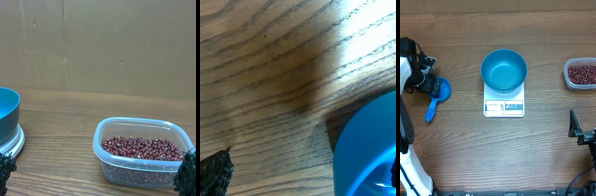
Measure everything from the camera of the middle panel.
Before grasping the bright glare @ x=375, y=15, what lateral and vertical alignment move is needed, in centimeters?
right: 2.9, then up: 7.0
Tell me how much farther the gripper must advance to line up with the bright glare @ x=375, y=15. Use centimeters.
2.1
